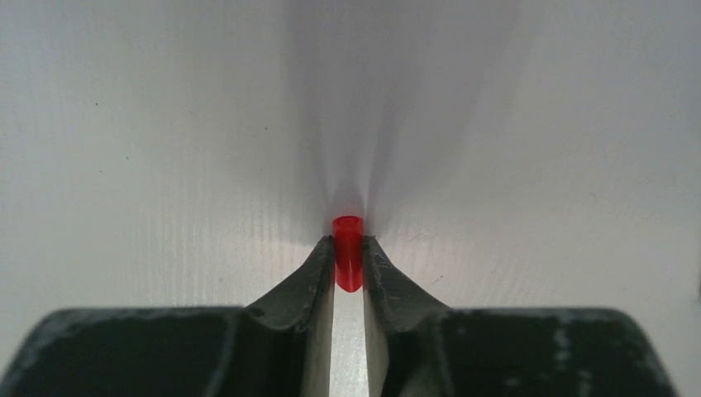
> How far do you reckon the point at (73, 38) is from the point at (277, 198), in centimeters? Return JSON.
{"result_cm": 8.5}
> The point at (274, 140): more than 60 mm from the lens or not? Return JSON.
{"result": true}
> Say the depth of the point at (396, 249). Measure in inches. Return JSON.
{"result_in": 6.0}
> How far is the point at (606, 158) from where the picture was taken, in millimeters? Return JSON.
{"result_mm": 139}
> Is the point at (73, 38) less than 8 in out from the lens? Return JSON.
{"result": true}
